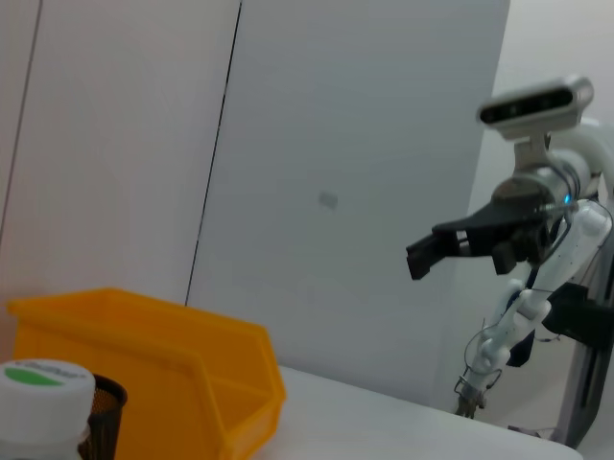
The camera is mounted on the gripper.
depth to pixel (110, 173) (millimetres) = 695
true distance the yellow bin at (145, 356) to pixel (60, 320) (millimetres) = 80
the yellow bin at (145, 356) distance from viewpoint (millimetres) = 459
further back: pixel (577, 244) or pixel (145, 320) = pixel (577, 244)
